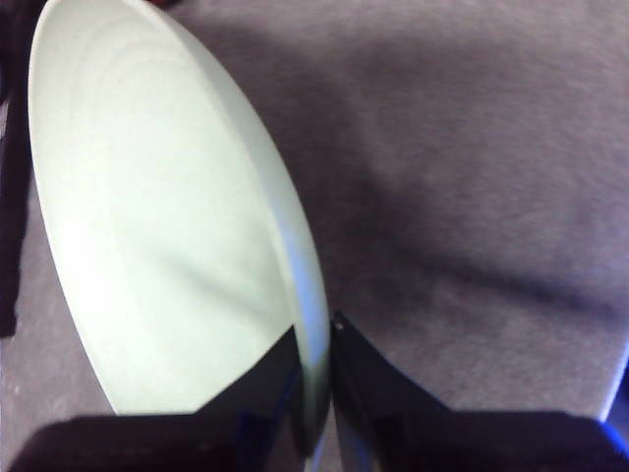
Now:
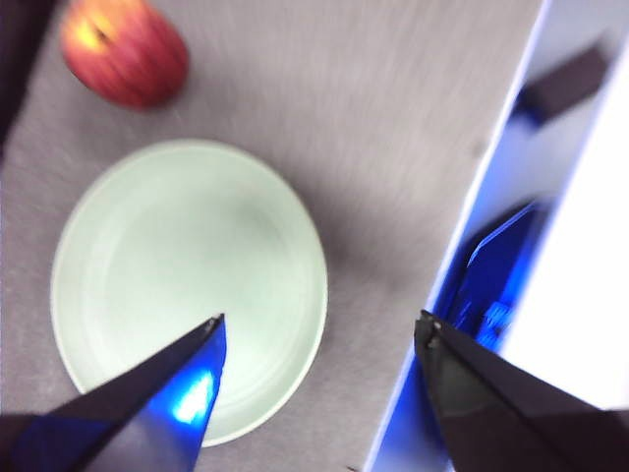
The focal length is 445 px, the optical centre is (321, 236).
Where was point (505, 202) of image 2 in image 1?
out of view
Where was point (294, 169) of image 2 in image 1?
[372, 32]
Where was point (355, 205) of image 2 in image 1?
[490, 67]
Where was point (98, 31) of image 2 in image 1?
out of view
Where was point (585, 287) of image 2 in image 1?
out of view
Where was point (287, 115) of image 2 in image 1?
out of view
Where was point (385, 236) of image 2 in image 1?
[560, 116]
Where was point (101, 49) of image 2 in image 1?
out of view
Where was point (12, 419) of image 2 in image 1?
on the gripper
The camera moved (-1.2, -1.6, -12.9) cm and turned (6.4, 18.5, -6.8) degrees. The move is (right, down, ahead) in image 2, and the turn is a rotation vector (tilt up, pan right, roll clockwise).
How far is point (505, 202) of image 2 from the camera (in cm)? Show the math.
Same point in image 1: out of view, so can't triangulate
Depth by eye ~ 110.1 cm
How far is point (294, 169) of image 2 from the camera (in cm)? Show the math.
Same point in image 1: (372, 32)
Lens distortion: small
With the camera's turn undone = (372, 32) rotated by (-6.4, -18.5, 6.8) degrees = (248, 87)
Disparity in y = 87 - 169 = -82 px
Pixels from centre = 87 - 236 = -149 px
Depth = (focal length * move down - pixels from centre * move ahead) / disparity = (445 * (-1.6) - (-149) * (-12.9)) / (-82) = (-712 - 1922.1) / (-82) = -2634.1 / (-82) = 32.1 cm
